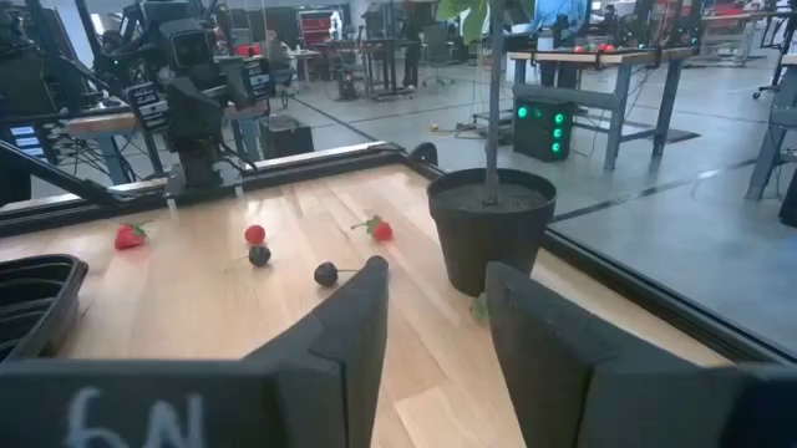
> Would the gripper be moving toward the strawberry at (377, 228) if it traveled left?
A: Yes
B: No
A
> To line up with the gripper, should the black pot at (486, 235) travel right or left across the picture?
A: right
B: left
B
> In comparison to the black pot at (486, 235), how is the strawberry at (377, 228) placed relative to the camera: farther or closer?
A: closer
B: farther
B
